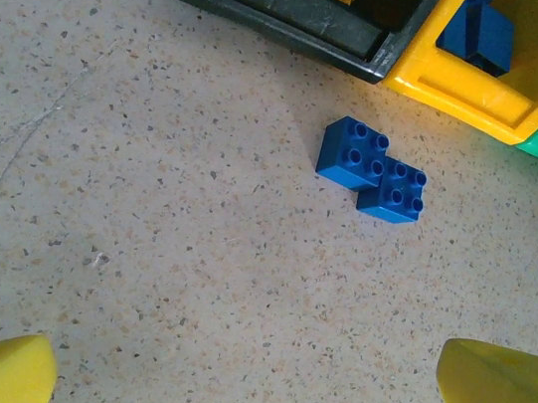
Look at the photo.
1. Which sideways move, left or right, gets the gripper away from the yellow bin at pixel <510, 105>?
Left
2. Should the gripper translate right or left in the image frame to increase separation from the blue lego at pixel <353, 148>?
Left
